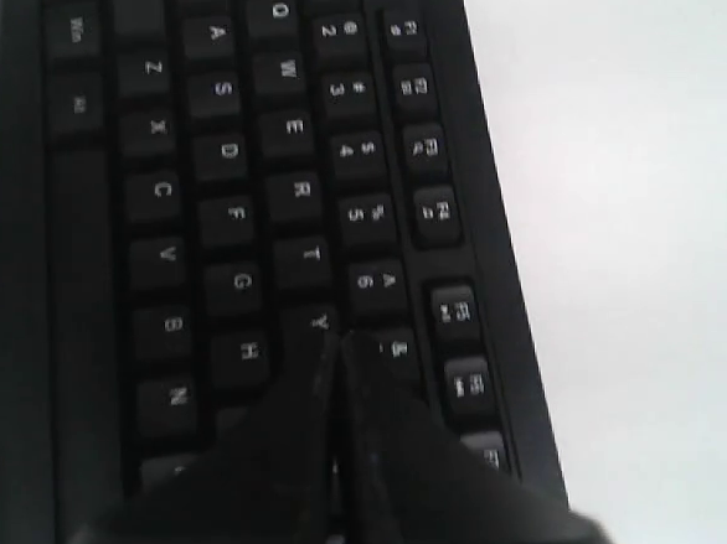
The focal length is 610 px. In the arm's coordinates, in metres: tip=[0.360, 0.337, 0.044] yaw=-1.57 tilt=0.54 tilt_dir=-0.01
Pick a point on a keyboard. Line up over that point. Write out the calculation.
Keyboard: at (220, 151)
Going straight down, the gripper lands at: (331, 396)
Error right in the image ≈ -0.032 m
Error up in the image ≈ 0.066 m
Image right, in the arm's axes = (cos(yaw), sin(yaw)) = (cos(-1.57), sin(-1.57)) = (0.001, -1.000)
Image up, in the arm's axes = (-sin(yaw), cos(yaw)) = (1.000, 0.001)
Move = error right × image right + error up × image up = -0.032 × (0.001, -1.000) + 0.066 × (1.000, 0.001) = (0.066, 0.032) m
Target = tip + move = (0.360, 0.337) + (0.066, 0.032) = (0.426, 0.369) m
Length of the move = √(0.066² + 0.032²) = 0.073 m
Already lined up (within 0.02 m)? 0.073 ≥ 0.02, so no
